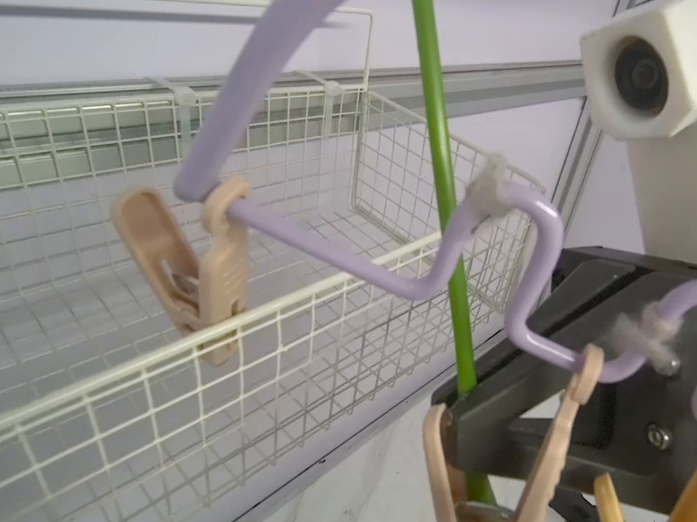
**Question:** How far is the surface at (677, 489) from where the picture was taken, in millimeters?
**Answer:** 119 mm

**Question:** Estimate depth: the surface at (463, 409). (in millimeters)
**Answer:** 118 mm

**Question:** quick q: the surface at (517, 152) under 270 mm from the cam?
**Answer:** no

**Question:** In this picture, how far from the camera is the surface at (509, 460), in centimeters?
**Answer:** 12.0 cm

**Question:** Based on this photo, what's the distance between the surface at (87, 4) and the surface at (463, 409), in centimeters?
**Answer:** 24.0 cm

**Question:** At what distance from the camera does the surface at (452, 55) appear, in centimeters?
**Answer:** 42.1 cm

